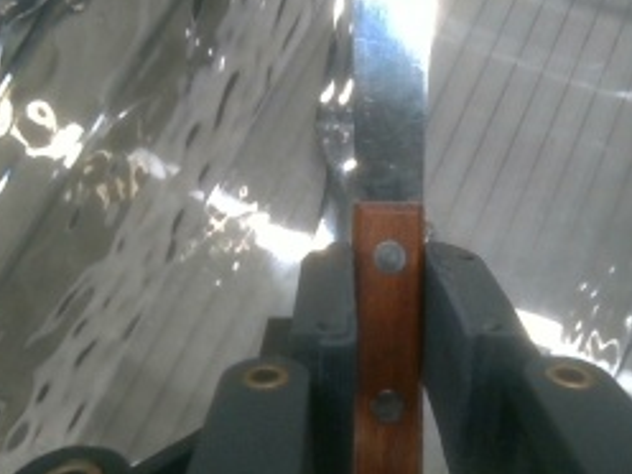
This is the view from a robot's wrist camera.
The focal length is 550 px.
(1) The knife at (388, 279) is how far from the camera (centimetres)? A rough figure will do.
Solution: 9
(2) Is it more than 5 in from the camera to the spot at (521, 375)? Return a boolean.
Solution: false
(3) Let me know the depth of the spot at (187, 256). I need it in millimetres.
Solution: 195
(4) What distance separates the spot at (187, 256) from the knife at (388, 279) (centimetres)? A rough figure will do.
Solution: 12
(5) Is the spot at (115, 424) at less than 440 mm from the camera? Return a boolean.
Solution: true
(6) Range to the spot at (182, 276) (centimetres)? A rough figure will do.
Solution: 19
